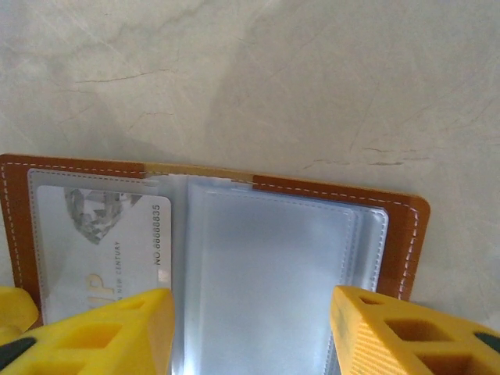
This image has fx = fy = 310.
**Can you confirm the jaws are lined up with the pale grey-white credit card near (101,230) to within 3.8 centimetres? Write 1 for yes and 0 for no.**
0

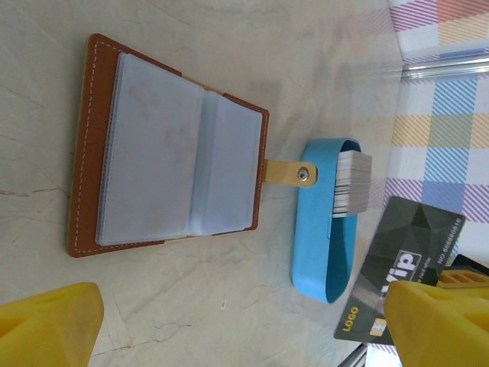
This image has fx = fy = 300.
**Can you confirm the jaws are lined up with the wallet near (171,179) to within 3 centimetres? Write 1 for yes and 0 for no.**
0

